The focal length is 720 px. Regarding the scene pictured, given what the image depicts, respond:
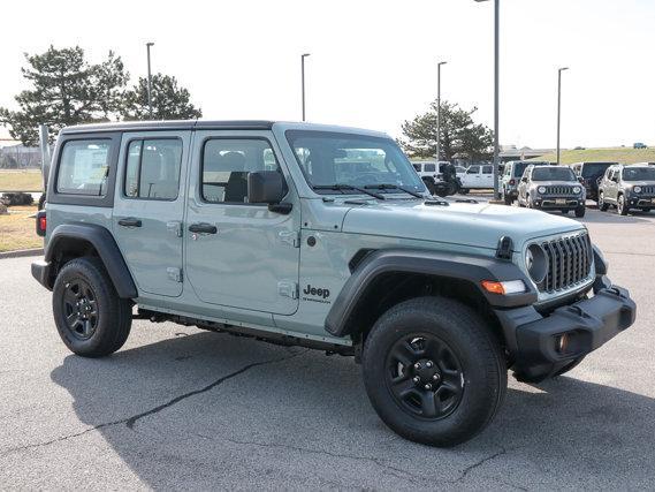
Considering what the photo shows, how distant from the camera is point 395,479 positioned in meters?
3.70

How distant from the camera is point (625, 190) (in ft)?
76.5

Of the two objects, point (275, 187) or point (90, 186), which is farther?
point (90, 186)

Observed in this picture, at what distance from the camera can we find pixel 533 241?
4100 millimetres

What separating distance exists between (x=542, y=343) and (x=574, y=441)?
0.85 meters

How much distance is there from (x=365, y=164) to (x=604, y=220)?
1792cm

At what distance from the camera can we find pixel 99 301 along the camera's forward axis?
5.86m

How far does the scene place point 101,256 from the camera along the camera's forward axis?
5.72 metres

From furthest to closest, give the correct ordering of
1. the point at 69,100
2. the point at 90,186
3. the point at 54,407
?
the point at 69,100
the point at 90,186
the point at 54,407

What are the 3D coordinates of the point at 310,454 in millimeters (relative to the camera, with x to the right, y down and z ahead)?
(-97, 1169, 4026)

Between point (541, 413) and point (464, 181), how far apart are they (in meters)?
36.8

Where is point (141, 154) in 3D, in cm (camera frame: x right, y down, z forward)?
(-147, -72, 568)

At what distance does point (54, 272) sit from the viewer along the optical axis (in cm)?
642

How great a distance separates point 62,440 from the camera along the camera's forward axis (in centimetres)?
424

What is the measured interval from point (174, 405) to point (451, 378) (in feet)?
6.42

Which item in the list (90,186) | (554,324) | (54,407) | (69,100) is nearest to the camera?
(554,324)

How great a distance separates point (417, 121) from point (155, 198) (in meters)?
51.1

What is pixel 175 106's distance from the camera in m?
46.8

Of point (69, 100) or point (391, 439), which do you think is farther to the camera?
point (69, 100)

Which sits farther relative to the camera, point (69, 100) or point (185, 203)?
point (69, 100)

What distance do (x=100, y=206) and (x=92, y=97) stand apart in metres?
38.5

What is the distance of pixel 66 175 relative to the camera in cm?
629

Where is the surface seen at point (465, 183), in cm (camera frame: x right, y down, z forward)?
(786, -354, 4064)
